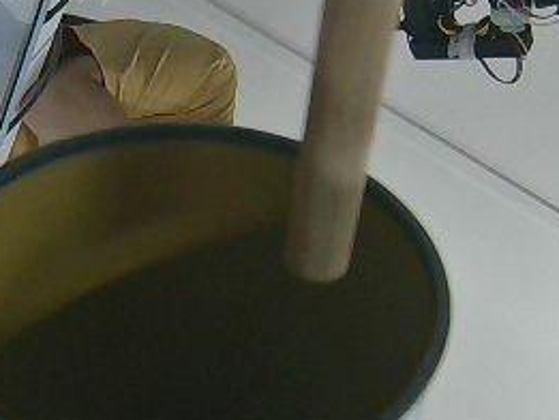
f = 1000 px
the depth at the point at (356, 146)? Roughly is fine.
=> 150 millimetres, roughly.
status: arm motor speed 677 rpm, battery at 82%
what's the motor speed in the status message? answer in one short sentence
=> the arm motor speed is 677 rpm.
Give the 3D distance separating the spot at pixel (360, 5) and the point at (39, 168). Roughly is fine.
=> Somewhere around 68 millimetres.
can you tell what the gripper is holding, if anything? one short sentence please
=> i can't tell for sure, since no gripper fingers are clearly visible in the shot.
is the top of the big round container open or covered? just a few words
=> open at the top
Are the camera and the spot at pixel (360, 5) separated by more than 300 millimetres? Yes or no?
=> no
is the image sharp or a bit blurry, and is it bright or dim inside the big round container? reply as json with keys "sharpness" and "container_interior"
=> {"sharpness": "a bit blurry", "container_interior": "dim"}
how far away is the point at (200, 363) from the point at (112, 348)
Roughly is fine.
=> Looks like 19 millimetres.
